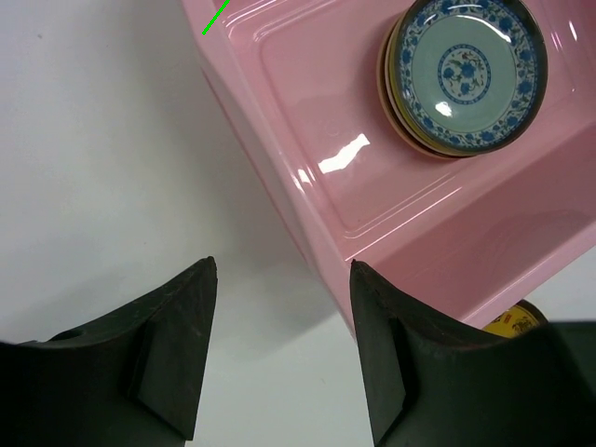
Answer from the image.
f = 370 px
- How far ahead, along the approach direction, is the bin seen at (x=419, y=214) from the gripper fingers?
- Around 16 cm
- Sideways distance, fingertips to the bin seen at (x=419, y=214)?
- Right by 12 cm
